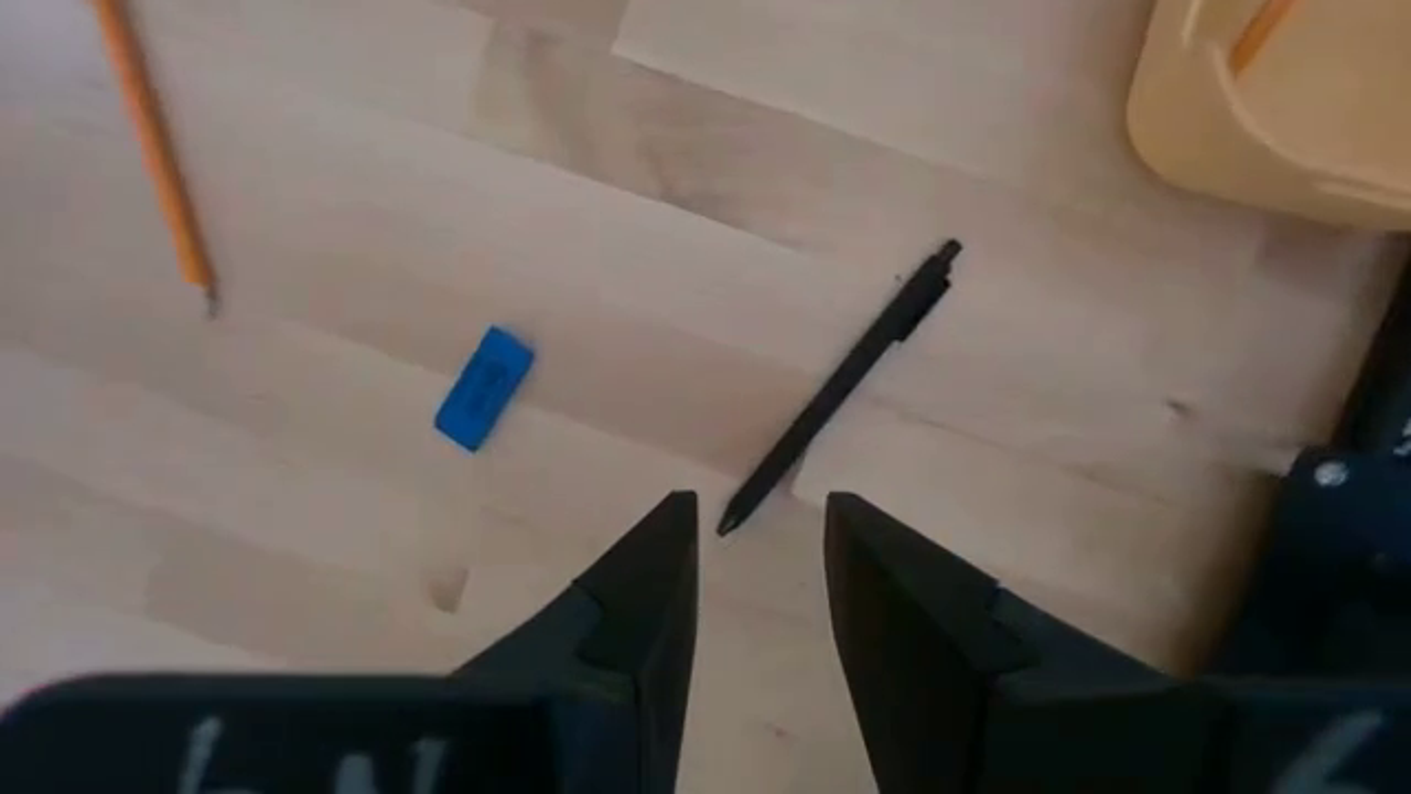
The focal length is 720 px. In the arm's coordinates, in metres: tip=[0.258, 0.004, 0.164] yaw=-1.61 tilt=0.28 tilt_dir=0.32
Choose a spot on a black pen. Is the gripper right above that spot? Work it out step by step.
Black pen: pixel (838, 387)
Where the gripper would land: (780, 398)
Error right in the image ~ 0.023 m
Error up in the image ~ 0.005 m
Image right, in the arm's axes = (cos(yaw), sin(yaw)) = (cos(-1.61), sin(-1.61)) = (-0.039, -0.999)
Image up, in the arm's axes = (-sin(yaw), cos(yaw)) = (0.999, -0.039)
Move = error right * image right + error up * image up = 0.023 * (-0.039, -0.999) + 0.005 * (0.999, -0.039) = (0.004, -0.023) m
Goal = tip + move = (0.258, 0.004) + (0.004, -0.023) = (0.262, -0.019) m
Distance to move = sqrt(0.004**2 + (-0.023)**2) = 0.023 m
Lined up (within 0.02 m)? 0.023 >= 0.02, so no
